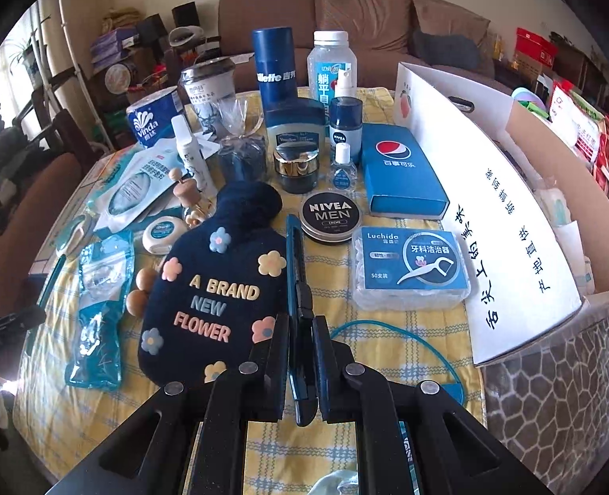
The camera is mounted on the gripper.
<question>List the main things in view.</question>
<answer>There is a dark flowered hot-water-bottle cover, a Nivea Men tin, a blue Pepsi box, a Gillette can, a clear box with a blue dental floss pick label, bottles, a teal packet and a big white carton.</answer>
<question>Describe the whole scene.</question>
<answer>A black two-fingered gripper reaches over a table with a yellow checked cloth, crowded with toiletries, packets and small containers. A large open white carton with Chinese writing stands on the right. A brown sofa and other household clutter are in the background.</answer>
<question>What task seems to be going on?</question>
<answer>Handling or sorting items on a table</answer>
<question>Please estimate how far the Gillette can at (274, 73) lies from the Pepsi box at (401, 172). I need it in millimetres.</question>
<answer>~188 millimeters</answer>
